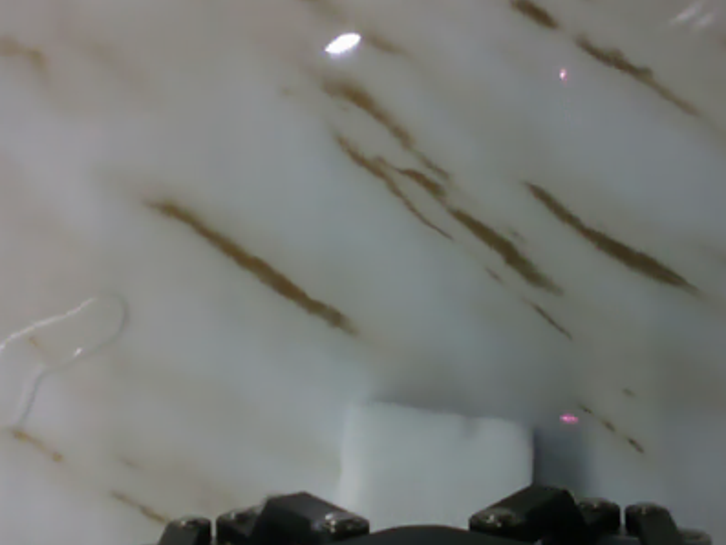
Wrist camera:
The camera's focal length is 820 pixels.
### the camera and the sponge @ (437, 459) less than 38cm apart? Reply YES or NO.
YES

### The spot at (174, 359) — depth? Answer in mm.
313mm, roughly.

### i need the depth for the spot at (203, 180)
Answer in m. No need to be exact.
0.32m from the camera.

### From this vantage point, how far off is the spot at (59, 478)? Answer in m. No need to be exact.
0.31m from the camera.

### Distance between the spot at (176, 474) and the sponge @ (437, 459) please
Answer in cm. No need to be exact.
I'd say 10cm.

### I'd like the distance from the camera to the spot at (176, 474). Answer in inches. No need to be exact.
12in from the camera.

